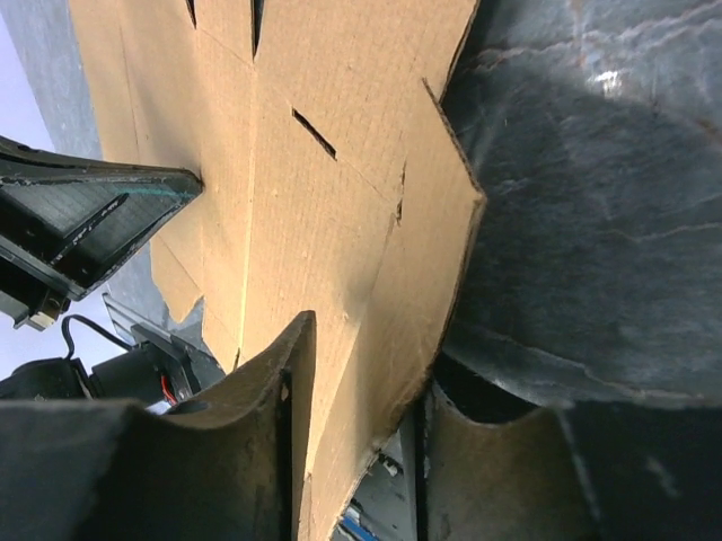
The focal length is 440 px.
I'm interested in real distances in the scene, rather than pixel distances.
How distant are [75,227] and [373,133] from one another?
0.17 meters

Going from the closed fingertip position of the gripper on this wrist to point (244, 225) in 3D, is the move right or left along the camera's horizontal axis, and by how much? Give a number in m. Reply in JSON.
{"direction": "left", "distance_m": 0.053}

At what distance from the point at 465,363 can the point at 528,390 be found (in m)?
0.02

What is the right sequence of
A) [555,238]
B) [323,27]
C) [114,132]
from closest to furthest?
[555,238]
[323,27]
[114,132]

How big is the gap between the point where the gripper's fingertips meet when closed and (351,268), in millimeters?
20

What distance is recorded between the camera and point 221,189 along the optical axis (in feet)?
0.72

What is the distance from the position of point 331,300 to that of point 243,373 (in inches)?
3.14

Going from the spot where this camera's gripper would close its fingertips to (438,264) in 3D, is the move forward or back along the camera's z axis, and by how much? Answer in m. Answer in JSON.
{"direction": "back", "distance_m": 0.042}

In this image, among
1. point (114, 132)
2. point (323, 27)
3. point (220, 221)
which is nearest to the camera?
point (323, 27)

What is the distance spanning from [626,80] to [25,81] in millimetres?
755

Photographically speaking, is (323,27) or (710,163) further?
(323,27)

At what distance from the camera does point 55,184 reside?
20.1 centimetres

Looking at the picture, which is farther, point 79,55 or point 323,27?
point 79,55

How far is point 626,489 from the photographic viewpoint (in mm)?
32

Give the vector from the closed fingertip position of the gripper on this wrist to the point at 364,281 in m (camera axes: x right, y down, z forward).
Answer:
(0.004, -0.015, 0.001)

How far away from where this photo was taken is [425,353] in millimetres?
107

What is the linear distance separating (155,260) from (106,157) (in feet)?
0.34

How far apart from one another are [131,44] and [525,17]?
0.24m

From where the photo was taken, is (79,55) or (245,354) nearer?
(245,354)

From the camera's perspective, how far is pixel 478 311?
0.12 meters

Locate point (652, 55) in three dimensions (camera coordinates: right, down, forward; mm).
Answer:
(51, -37, 75)

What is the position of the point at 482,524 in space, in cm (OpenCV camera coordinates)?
(1.8, 3.7, 6.4)

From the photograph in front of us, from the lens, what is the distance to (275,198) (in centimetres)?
18.1

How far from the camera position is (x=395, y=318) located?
133mm

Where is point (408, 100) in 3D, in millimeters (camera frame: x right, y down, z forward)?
(13, -43, 112)

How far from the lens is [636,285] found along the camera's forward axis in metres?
0.09

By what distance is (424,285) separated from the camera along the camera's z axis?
114mm
